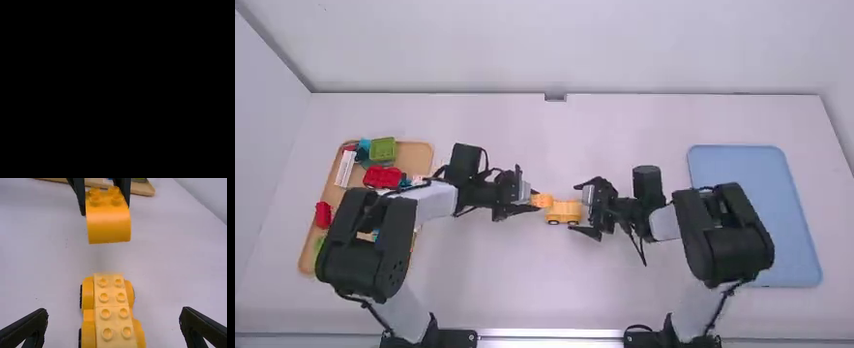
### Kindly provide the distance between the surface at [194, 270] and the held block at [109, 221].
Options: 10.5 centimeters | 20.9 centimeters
20.9 centimeters

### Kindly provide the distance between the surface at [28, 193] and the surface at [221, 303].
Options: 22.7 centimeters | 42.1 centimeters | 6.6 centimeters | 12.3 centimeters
42.1 centimeters

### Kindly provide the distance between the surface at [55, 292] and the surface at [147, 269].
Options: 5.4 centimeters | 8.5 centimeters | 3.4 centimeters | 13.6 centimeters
13.6 centimeters

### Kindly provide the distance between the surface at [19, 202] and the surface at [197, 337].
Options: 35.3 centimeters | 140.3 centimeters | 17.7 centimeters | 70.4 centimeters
35.3 centimeters

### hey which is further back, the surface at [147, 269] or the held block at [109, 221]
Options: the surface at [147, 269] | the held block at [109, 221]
the surface at [147, 269]

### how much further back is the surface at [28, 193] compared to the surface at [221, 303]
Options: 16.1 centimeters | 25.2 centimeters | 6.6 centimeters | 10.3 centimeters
10.3 centimeters

